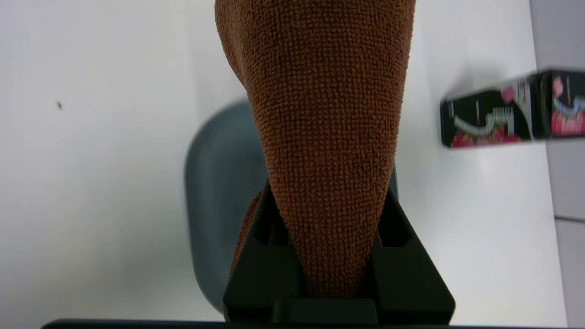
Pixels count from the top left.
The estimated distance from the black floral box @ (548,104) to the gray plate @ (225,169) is 20.4 centimetres.
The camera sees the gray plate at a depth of 19.3 centimetres.
